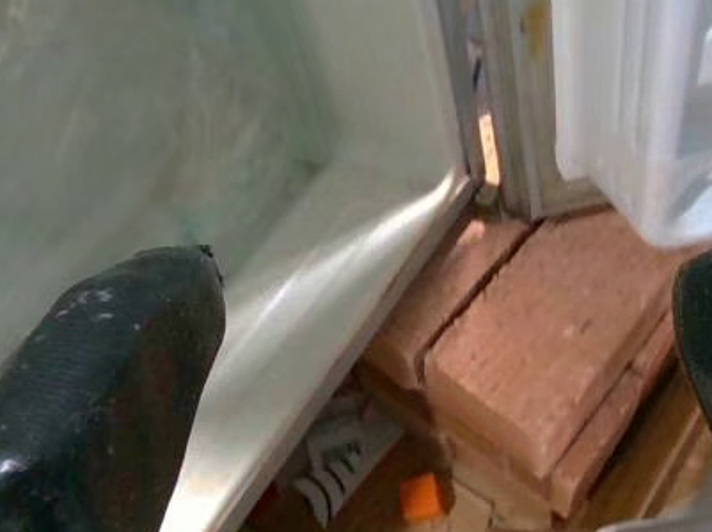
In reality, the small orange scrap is 3.7 centimetres wide.
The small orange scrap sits 58.5 centimetres from the camera.
